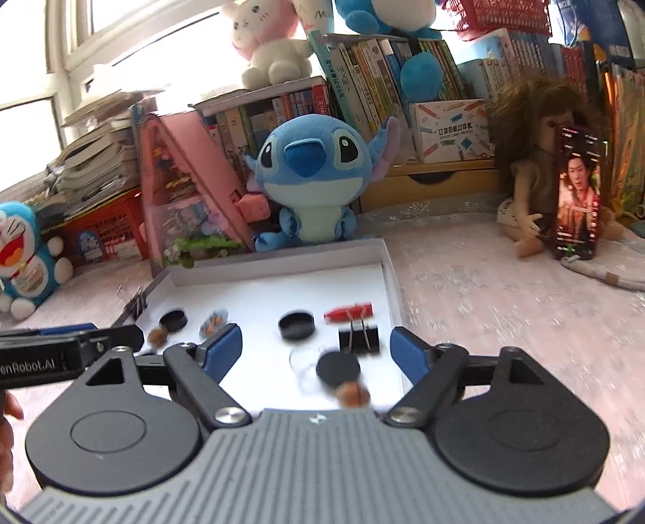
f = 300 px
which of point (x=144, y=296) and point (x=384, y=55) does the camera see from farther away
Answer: Point (x=384, y=55)
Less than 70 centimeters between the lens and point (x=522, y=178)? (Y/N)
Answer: Y
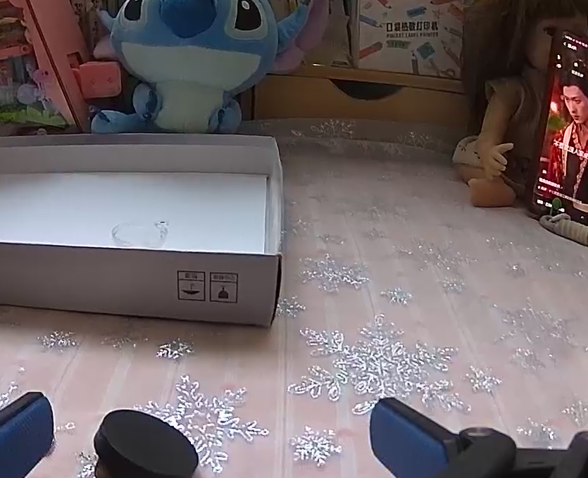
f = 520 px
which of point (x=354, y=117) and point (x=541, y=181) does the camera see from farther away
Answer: Point (x=354, y=117)
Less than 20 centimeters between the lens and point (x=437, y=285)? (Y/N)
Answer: N
